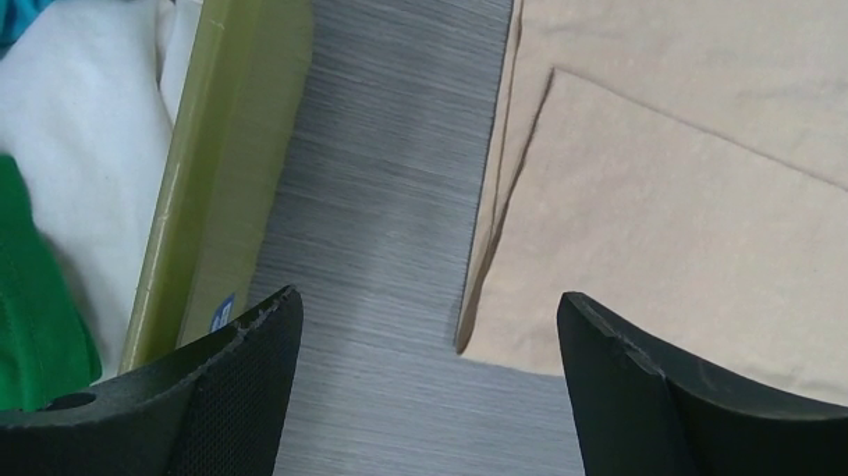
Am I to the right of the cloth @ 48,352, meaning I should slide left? yes
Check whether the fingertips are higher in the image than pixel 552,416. Yes.
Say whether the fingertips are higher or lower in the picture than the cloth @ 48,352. The fingertips are higher in the picture.
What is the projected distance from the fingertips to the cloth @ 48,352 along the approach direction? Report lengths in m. Estimated 0.006m.
